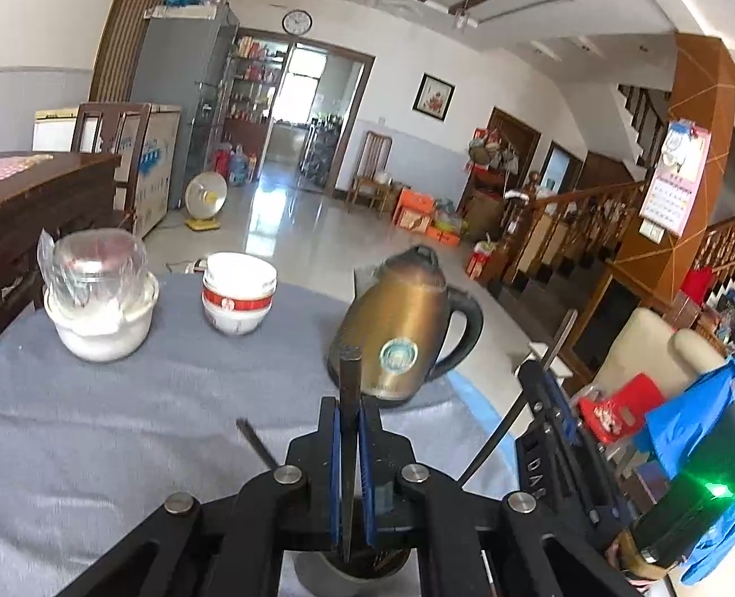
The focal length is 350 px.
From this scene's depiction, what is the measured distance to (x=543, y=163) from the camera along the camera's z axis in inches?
184.38

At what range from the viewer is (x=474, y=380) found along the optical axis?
1.74 m

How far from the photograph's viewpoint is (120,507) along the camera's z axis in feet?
0.75

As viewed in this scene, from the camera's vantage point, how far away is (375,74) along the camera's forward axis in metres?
3.76

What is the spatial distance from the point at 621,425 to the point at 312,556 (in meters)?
1.64

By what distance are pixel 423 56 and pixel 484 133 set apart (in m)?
1.38

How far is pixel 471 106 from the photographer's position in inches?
162.81

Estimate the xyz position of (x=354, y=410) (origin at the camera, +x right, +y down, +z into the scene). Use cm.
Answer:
(-0.4, 4.1, 12.3)

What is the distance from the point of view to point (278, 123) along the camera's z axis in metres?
4.12

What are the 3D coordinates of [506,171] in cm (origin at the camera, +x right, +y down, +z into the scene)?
(211.0, -193.3, 471.3)

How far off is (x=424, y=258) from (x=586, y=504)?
1.243 feet

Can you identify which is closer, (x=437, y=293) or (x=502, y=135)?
(x=437, y=293)

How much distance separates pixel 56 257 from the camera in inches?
11.76

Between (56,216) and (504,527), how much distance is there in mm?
771

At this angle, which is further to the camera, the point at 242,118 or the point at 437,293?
the point at 242,118

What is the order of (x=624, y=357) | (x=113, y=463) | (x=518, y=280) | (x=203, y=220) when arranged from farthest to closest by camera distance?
(x=518, y=280) > (x=203, y=220) > (x=624, y=357) > (x=113, y=463)

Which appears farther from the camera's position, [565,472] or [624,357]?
[624,357]

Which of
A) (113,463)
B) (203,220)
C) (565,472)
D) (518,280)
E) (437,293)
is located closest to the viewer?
(565,472)

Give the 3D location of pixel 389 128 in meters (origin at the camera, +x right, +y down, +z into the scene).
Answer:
(0.319, -2.221, 4.158)

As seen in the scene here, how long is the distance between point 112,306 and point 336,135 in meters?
4.51

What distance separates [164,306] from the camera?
530mm

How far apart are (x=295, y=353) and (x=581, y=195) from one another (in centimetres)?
327.8

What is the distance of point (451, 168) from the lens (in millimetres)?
4569
